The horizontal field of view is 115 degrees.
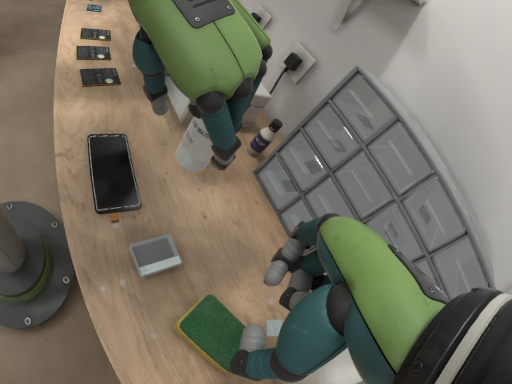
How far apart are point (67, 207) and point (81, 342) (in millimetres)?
822

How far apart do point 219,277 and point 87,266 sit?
0.624 ft

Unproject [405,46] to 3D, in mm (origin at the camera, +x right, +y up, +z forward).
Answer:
(309, 300, 403)

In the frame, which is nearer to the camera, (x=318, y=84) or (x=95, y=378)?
(x=318, y=84)

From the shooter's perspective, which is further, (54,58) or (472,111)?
(54,58)

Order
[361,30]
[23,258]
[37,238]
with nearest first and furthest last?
[361,30] → [23,258] → [37,238]

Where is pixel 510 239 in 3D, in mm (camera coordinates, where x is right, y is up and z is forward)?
(486, -91, 307)

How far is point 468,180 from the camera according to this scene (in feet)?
1.201

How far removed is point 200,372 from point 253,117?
52.0cm

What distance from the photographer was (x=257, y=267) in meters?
0.412

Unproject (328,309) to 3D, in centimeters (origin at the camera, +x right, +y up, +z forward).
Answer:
(2.8, -4.5, 8.7)

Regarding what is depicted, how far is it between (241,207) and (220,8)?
37.0cm

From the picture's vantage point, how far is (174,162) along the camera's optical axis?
43.0cm

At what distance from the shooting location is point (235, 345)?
0.937 ft

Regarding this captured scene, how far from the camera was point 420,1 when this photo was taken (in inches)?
13.23

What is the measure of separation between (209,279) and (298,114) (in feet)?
1.518

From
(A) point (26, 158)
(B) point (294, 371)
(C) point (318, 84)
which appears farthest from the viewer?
(A) point (26, 158)

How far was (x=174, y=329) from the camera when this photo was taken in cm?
28.4

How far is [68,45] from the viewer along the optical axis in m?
0.413

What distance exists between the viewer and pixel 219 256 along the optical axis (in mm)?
384

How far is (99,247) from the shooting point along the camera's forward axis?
0.933 feet

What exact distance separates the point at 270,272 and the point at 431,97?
0.465 meters
